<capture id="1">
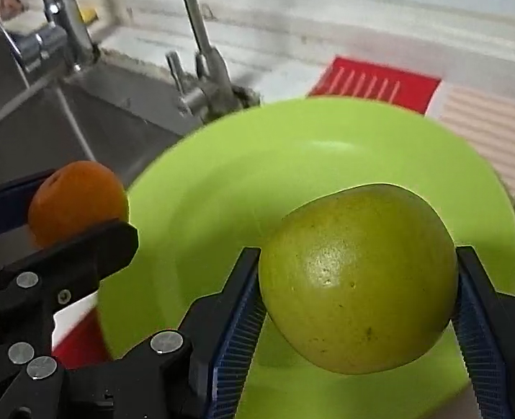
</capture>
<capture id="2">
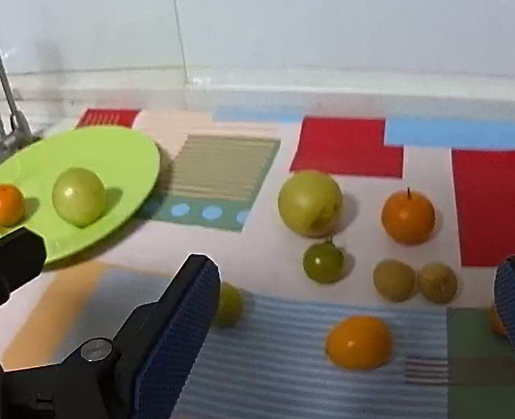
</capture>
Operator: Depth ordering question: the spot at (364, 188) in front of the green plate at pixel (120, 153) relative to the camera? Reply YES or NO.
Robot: YES.
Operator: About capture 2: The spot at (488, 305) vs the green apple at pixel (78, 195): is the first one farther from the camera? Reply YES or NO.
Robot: NO.
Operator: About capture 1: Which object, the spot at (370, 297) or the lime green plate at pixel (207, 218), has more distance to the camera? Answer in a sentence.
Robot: The lime green plate at pixel (207, 218) sits farther back.
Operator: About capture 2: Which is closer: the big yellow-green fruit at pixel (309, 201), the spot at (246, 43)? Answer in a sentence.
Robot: The big yellow-green fruit at pixel (309, 201) is nearer.
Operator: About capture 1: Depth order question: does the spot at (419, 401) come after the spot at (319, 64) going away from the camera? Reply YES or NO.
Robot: NO.
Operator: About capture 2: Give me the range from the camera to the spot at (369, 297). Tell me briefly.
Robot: About 29.1 centimeters.
